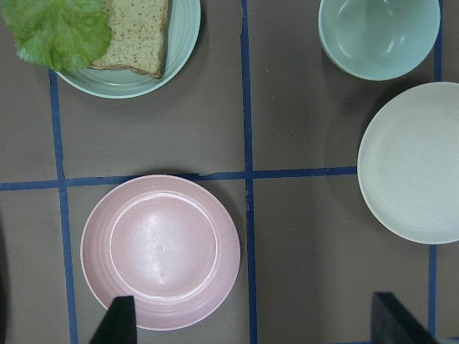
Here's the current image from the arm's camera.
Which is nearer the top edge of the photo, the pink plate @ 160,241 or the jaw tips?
The pink plate @ 160,241.

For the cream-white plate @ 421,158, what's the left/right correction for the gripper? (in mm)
243 mm to the right.

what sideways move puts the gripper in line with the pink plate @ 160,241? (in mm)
95 mm to the left.

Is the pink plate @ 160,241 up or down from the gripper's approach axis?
Down.

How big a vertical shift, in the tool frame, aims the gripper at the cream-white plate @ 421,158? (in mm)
27 mm up.

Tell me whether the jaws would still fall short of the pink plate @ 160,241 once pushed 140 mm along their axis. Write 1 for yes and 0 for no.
1

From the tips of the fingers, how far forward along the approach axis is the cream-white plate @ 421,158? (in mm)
Around 344 mm.

